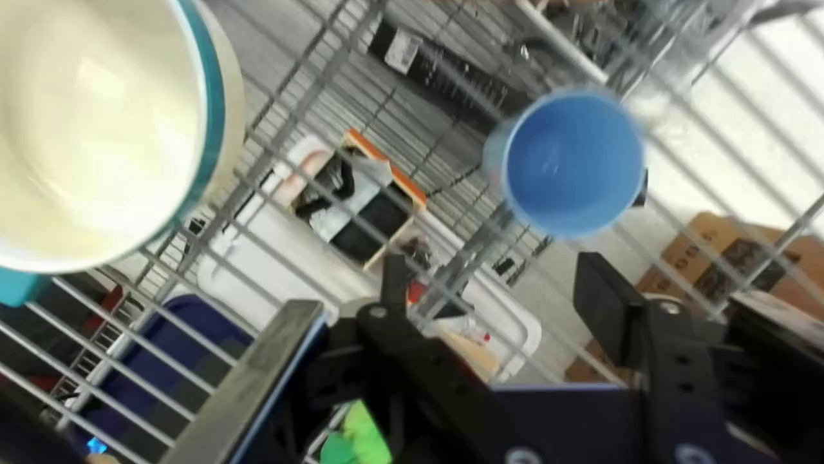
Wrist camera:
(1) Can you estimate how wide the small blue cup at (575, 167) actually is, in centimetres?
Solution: 5.1 cm
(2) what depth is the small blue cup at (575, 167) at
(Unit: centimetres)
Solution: 18.7 cm
